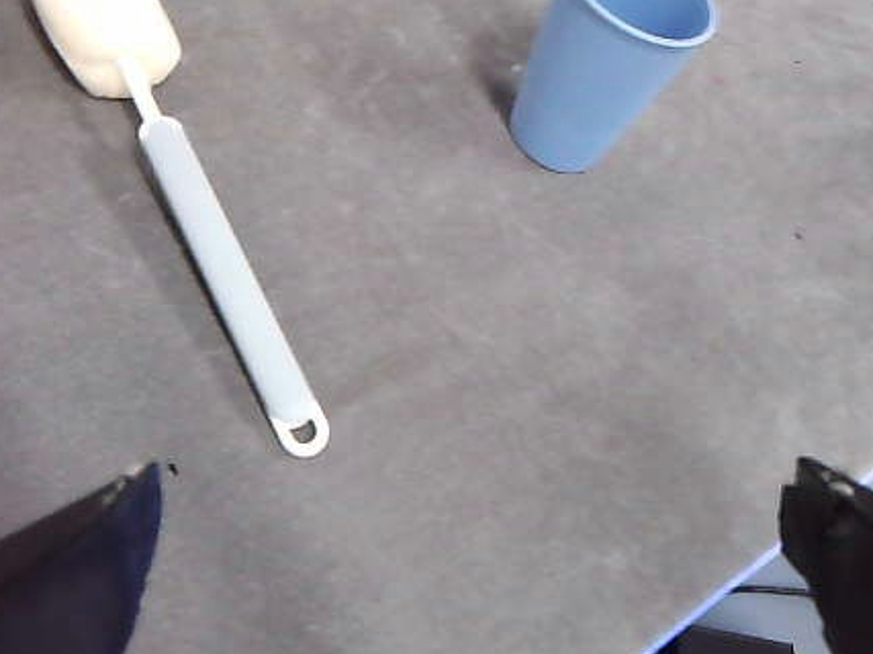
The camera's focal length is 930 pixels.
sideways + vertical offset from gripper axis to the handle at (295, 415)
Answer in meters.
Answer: 0.072 m left, 0.097 m down
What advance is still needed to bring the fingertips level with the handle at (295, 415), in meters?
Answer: 0.213 m
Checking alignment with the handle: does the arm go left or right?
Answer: left
